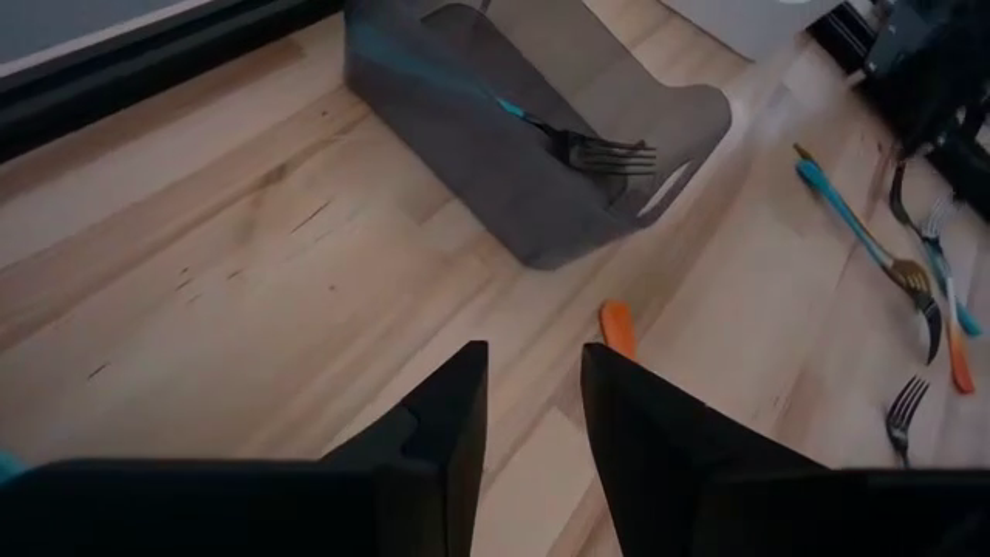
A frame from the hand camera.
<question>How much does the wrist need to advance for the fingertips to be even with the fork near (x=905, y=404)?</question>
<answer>23.4 cm</answer>
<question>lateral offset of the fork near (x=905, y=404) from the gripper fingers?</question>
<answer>30.6 cm right</answer>
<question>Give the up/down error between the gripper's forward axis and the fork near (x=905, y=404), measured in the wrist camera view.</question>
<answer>16.4 cm down</answer>
